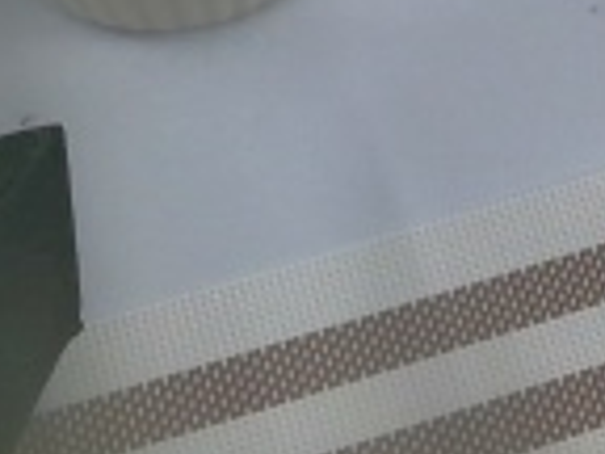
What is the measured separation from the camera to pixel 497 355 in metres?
0.187

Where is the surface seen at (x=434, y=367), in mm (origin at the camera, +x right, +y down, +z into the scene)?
(27, 28, 186)

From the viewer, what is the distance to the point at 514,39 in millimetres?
196

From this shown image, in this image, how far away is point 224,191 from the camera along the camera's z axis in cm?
19.0

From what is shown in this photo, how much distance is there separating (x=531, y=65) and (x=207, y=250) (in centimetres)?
8.0

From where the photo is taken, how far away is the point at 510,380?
186mm

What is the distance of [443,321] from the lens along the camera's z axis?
0.187 m

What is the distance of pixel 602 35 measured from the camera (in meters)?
0.197

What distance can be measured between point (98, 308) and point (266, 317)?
0.033 m

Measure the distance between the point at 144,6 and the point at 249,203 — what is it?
45 mm

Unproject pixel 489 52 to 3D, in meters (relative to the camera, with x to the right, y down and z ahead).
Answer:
(0.041, -0.038, 0.196)

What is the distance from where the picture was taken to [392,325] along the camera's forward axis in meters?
0.187

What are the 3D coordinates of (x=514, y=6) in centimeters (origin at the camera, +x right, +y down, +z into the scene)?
(4.7, -4.9, 19.7)

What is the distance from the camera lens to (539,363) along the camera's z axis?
187mm

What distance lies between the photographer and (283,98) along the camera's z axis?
7.61 inches

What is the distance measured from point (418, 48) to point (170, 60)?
0.175 feet

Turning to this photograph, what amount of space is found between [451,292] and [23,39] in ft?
0.343

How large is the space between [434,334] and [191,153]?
0.062 metres
